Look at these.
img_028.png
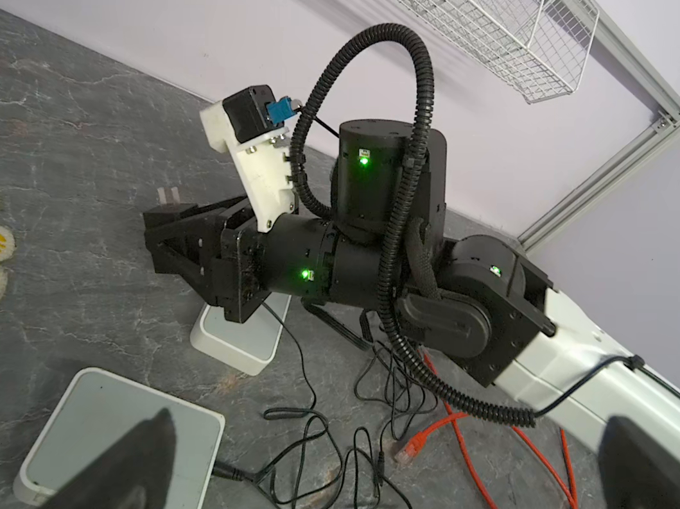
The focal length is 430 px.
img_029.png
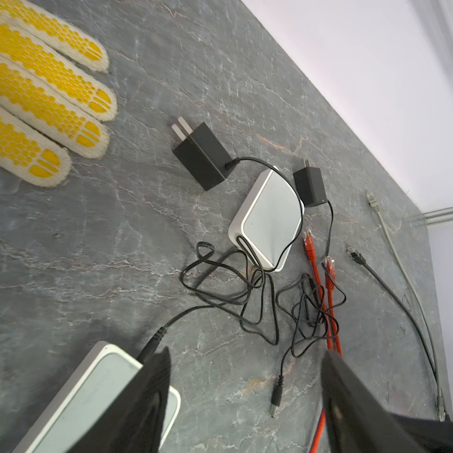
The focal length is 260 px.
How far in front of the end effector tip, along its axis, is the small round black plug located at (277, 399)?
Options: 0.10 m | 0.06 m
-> 0.10 m
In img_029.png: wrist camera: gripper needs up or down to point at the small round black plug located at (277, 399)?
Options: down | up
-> down
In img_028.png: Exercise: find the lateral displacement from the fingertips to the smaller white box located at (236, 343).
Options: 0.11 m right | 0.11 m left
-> 0.11 m left
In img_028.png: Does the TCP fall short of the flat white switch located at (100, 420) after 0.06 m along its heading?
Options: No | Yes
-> Yes
